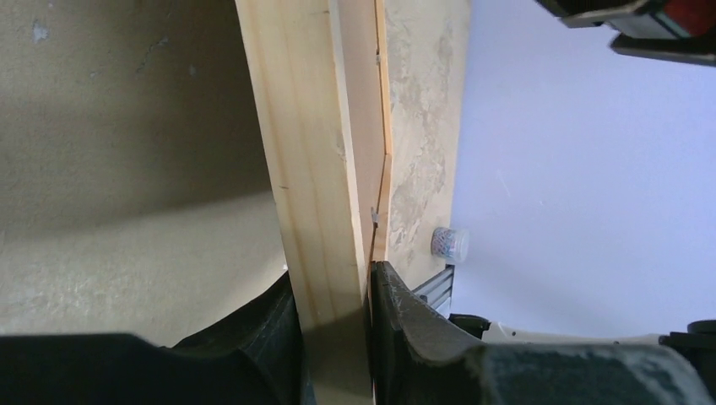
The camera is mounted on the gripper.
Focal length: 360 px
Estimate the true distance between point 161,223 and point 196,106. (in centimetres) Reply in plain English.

About 7.1 centimetres, straight-line.

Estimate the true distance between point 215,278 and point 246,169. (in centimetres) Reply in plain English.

About 7.8 centimetres, straight-line.

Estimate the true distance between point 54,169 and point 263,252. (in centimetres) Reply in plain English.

About 14.5 centimetres, straight-line.

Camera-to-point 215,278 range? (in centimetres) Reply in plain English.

24.2 centimetres, roughly.

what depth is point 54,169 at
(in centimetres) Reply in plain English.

Around 15.7 centimetres.

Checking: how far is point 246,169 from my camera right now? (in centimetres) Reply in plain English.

Close to 25.5 centimetres.

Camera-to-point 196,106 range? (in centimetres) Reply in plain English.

21.5 centimetres from the camera.

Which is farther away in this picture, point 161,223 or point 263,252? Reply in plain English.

It's point 263,252.

